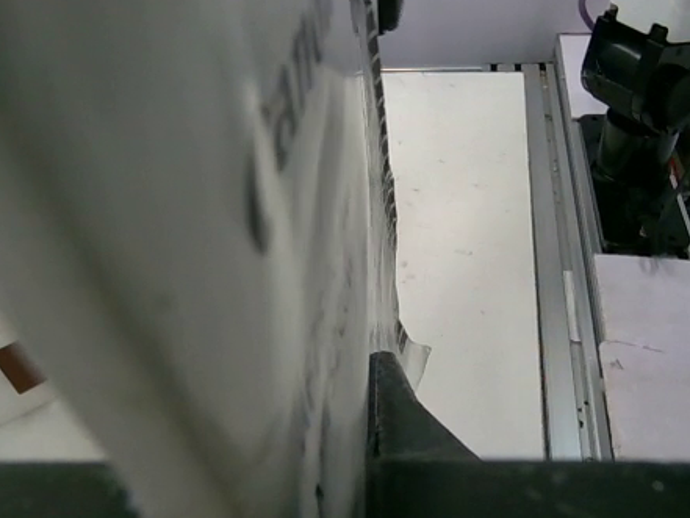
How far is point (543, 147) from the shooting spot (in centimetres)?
61.4

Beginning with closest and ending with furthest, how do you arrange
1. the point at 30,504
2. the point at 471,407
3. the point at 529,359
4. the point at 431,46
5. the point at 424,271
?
the point at 30,504, the point at 471,407, the point at 529,359, the point at 424,271, the point at 431,46

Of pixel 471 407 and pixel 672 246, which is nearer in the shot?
pixel 471 407

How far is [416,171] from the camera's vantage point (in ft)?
1.987

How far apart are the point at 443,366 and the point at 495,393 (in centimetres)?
4.1

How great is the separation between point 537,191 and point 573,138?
0.093 m

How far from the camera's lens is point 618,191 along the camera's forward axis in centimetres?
53.5

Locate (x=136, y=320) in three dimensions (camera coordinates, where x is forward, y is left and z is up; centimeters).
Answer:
(4.6, 1.5, -0.5)

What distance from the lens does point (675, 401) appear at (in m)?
0.386

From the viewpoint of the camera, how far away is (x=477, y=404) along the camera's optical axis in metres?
0.102

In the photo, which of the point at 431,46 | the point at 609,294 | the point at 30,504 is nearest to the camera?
the point at 30,504

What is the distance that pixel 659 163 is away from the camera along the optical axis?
20.42 inches

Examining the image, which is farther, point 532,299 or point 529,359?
point 532,299

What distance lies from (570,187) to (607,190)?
36 mm

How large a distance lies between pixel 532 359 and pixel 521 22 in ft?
1.660

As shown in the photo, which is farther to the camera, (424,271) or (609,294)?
(424,271)

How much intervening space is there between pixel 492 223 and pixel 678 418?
22.6 cm

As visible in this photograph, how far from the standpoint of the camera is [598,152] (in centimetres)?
54.7

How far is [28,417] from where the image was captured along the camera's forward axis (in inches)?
17.36

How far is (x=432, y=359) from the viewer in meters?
0.436

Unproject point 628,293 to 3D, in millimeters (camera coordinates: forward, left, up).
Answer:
(460, -219, -26)

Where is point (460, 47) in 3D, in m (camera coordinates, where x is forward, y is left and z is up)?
(0.797, -0.150, 0.271)

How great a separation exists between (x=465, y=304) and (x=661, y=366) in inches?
5.74
